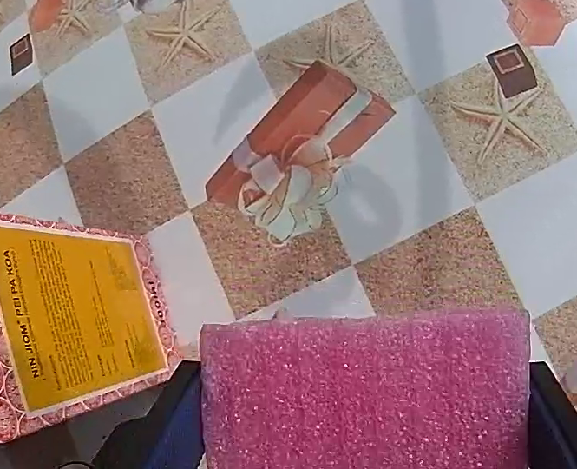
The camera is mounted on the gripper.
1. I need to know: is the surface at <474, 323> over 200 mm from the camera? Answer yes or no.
no
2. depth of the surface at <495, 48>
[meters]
about 0.249 m
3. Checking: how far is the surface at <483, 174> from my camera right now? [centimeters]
about 24.7 cm
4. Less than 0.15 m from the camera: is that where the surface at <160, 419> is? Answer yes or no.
yes
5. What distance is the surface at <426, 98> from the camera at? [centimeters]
about 25.7 cm
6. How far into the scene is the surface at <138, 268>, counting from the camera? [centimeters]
about 26.5 cm
